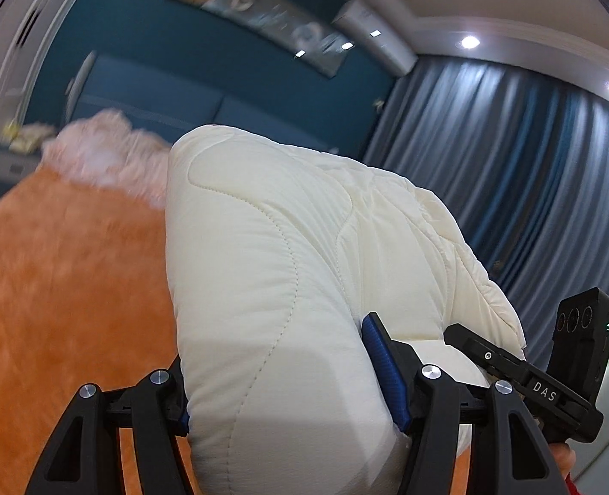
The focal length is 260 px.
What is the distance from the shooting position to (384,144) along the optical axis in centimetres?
212.6

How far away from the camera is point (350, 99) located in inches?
78.40

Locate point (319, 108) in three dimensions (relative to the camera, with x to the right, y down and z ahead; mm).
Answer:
(125, -1095, 1884)

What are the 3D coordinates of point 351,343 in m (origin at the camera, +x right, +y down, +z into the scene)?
(0.016, 0.033, 0.085)

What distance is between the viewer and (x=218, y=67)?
136.8 cm

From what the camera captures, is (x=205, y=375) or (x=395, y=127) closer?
(x=205, y=375)

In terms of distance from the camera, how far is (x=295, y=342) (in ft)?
0.250

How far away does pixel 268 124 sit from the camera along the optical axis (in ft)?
5.560

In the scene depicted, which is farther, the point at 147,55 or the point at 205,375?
the point at 147,55

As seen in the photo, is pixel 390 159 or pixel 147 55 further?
pixel 390 159

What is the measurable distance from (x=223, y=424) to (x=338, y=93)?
2.290 meters

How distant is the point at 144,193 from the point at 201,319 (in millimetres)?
1156

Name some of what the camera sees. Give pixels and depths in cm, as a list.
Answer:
- thick cream quilted garment (261,260): 9.5 cm

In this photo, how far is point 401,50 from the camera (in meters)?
1.800

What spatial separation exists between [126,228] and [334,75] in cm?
190.6

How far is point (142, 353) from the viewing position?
0.396m

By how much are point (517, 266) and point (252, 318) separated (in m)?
1.610

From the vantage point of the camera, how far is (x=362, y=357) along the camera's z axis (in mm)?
83
